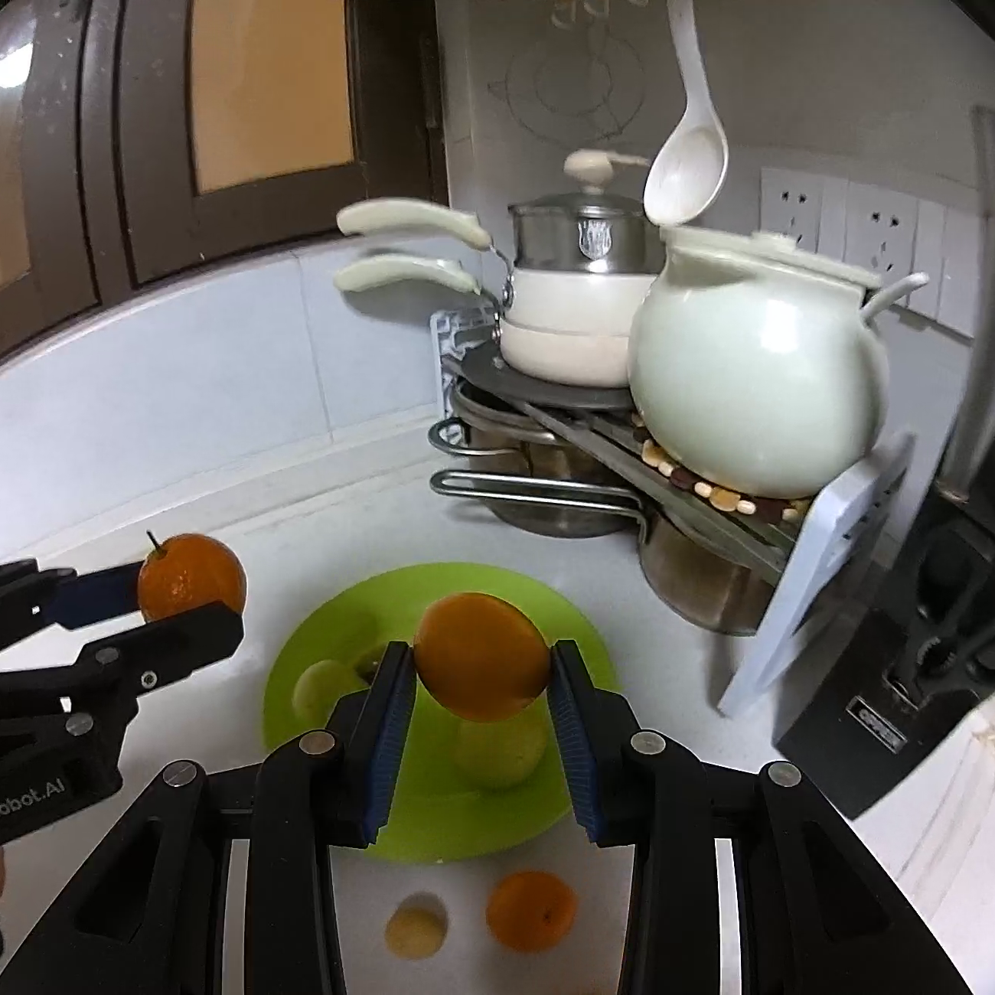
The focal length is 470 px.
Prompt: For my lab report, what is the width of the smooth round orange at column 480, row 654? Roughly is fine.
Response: 3 centimeters

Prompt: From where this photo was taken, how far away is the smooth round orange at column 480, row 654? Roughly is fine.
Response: 11 centimeters

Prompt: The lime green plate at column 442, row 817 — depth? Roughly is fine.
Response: 21 centimeters

